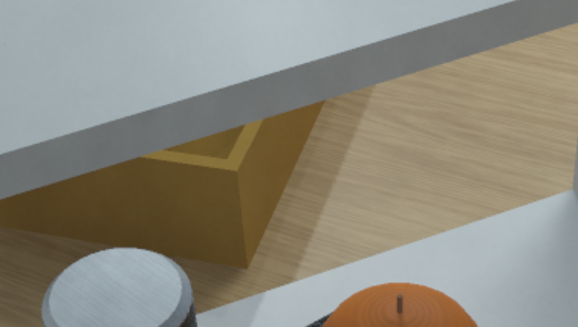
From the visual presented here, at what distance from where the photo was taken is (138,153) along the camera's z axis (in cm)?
41.3

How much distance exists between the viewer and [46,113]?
406 millimetres

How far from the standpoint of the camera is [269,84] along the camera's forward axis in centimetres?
41.8

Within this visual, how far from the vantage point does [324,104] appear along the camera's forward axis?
886 mm

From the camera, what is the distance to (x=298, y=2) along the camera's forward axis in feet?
1.469

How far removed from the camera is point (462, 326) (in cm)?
60.3

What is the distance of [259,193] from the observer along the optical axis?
765 mm

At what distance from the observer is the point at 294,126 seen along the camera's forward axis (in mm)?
821
